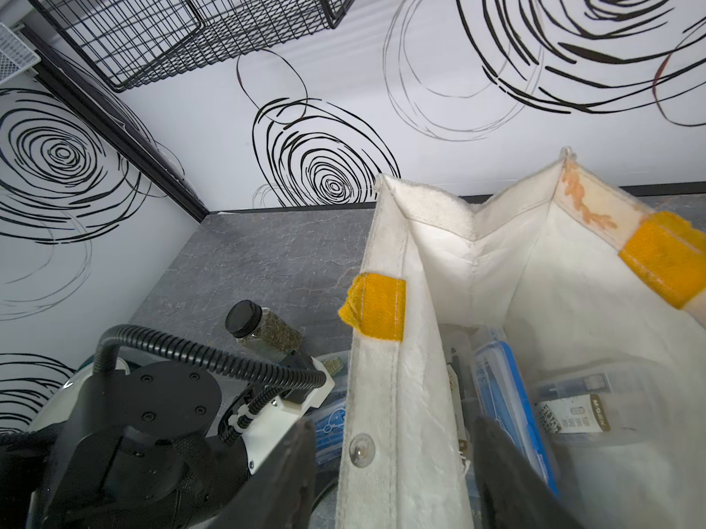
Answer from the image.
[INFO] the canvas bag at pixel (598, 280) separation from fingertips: 18 cm.
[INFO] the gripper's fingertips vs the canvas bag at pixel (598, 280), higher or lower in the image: Lower.
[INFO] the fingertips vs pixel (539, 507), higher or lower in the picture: Higher.
